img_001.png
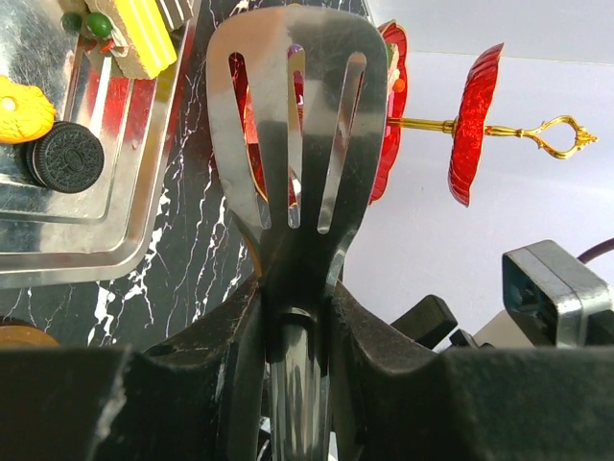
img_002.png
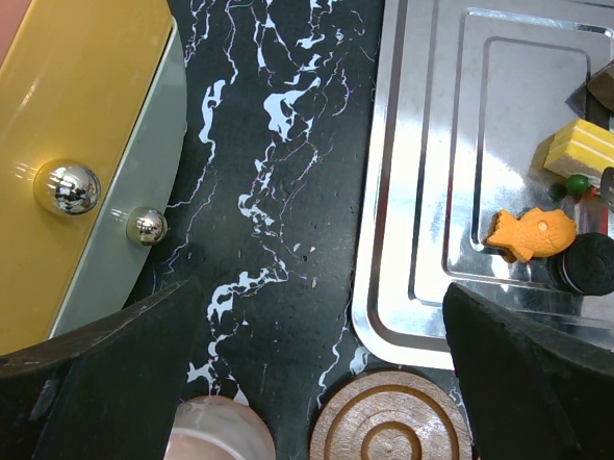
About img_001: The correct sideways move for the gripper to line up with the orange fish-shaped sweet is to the left.
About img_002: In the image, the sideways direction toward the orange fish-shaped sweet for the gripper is right.
